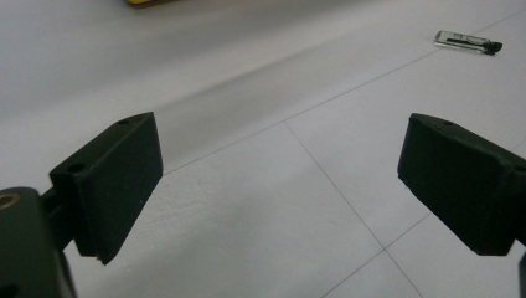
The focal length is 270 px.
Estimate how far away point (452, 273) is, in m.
0.13
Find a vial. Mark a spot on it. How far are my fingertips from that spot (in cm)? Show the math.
Where the fingertips would meet: pixel (274, 137), depth ≈ 10.8 cm
Vial: pixel (467, 41), depth ≈ 23.1 cm
Forward = object depth - fingertip depth = 23.1 - 10.8 = 12.3 cm
Right of the fingertips ≈ 17.1 cm
Down from the fingertips ≈ -8.8 cm
Distance = √(forward² + right² + down²) = √(12.3² + 17.1² + (-8.8)²) = 22.8 cm
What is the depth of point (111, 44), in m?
0.20
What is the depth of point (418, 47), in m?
0.23
